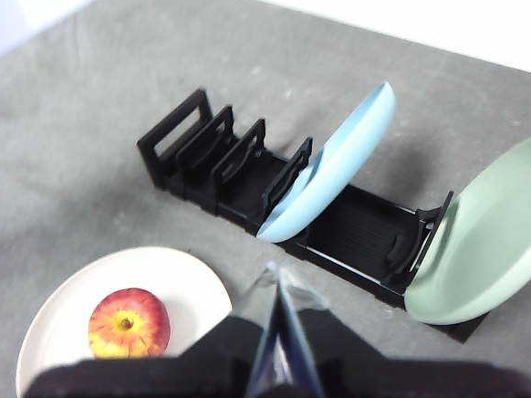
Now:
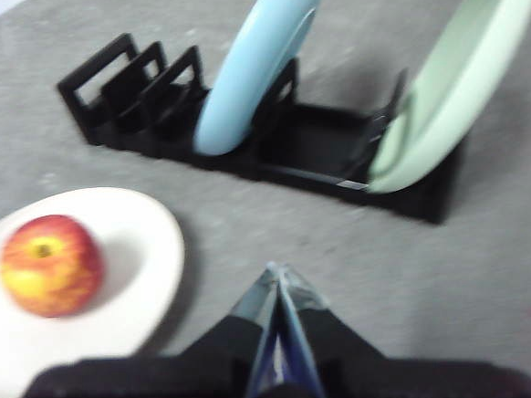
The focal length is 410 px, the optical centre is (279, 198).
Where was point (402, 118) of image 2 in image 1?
[444, 225]
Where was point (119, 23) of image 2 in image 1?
[189, 44]
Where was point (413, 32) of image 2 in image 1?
[469, 114]
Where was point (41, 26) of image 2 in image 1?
[114, 32]
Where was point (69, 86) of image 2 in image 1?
[147, 144]
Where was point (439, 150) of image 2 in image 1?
[470, 318]
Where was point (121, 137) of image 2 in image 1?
[187, 191]
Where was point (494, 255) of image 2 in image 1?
hidden
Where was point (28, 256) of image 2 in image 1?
[113, 330]
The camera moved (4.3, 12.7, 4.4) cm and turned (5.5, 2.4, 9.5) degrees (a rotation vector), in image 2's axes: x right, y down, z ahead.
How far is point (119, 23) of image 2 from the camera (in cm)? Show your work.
Same point in image 1: (189, 44)
Lens distortion: small
Without the rotation = (189, 44) rotated by (-5.5, -2.4, -9.5) degrees = (153, 104)
Shift in y = 104 - 23 = 81 px
Pixels from centre = 104 - 198 = -94 px
Depth = (focal length * move down - pixels from centre * move ahead) / shift = (410 * 12.7 - (-94) * 4.4) / 81 = (5207 - (-413.6)) / 81 = 5620.6 / 81 = 69.4 cm
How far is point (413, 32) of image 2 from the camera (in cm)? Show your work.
Same point in image 1: (469, 114)
Lens distortion: small
Without the rotation = (469, 114) rotated by (-5.5, -2.4, -9.5) degrees = (433, 128)
Shift in y = 128 - 32 = 96 px
Pixels from centre = 128 - 198 = -70 px
Depth = (focal length * move down - pixels from centre * move ahead) / shift = (410 * 12.7 - (-70) * 4.4) / 96 = (5207 - (-308)) / 96 = 5515 / 96 = 57.4 cm
